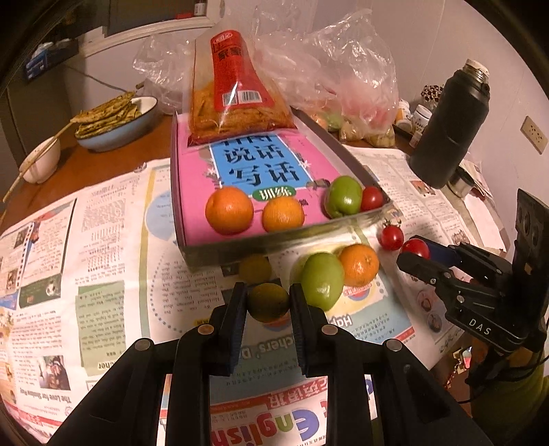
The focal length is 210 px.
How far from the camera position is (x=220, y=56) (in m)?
0.243

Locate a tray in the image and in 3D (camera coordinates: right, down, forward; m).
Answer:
[281, 240], at (0.010, 0.005, 0.183)

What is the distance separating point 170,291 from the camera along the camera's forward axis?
16.4 centimetres

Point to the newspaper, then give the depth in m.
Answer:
(113, 274), 0.161 m

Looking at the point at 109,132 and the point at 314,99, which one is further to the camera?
the point at 314,99

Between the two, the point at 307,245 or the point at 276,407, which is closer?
the point at 276,407

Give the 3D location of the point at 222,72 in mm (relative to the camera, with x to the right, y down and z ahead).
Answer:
(-75, -252, 252)

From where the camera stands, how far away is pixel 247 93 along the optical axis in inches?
10.37

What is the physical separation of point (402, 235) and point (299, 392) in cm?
19.5

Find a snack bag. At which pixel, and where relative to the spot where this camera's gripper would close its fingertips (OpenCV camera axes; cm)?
(237, 99), offset (-4.9, -23.2, 13.1)

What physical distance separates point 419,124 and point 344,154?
420mm

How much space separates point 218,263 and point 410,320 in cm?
20.3

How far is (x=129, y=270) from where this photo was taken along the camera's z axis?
167 millimetres

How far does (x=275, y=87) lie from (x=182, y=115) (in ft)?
0.568

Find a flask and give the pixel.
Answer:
[450, 123]

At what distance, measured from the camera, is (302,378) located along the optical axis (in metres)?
0.136

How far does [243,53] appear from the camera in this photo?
24.7cm

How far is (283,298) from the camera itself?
11.2 cm

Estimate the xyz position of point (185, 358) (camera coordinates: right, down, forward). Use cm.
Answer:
(-3.0, 4.4, 6.1)

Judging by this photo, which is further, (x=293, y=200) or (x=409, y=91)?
(x=409, y=91)

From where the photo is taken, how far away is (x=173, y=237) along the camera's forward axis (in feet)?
0.646
